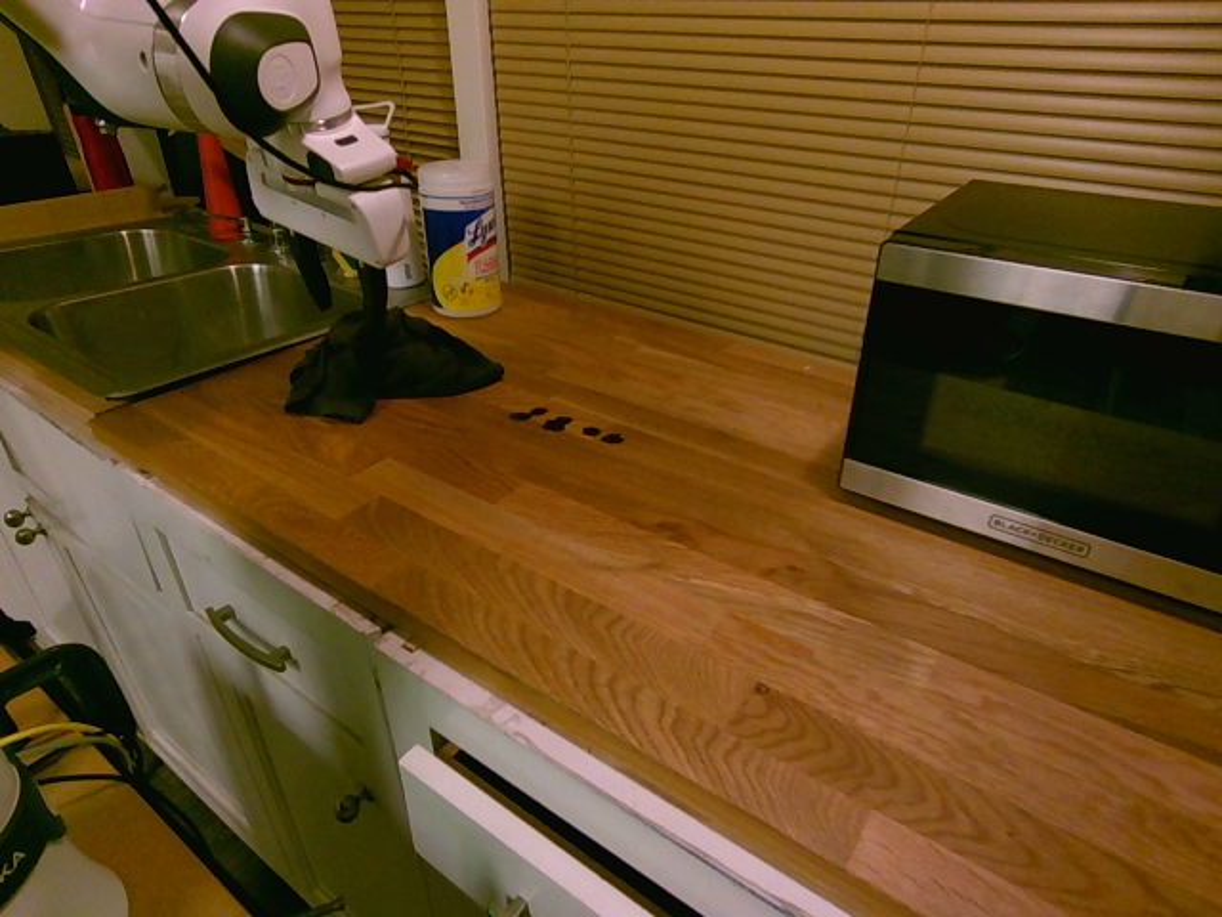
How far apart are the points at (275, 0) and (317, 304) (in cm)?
31.6
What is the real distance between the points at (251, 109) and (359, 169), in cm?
10.6
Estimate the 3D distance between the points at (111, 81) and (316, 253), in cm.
25.3
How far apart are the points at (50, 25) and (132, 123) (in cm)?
8.2
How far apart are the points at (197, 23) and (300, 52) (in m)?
0.07
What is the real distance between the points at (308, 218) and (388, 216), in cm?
10.7
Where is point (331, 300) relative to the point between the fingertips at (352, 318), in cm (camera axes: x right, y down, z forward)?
-2.9, -2.2, 1.7
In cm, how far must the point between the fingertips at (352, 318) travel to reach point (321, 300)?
4.2
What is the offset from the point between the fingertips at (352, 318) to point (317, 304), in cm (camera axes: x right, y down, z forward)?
-4.0, -1.6, 0.7
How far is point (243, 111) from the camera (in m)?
0.56
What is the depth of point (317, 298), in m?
0.82
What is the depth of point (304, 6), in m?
0.60
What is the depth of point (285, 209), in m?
0.75
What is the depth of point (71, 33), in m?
0.54
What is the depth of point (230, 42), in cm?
53.4
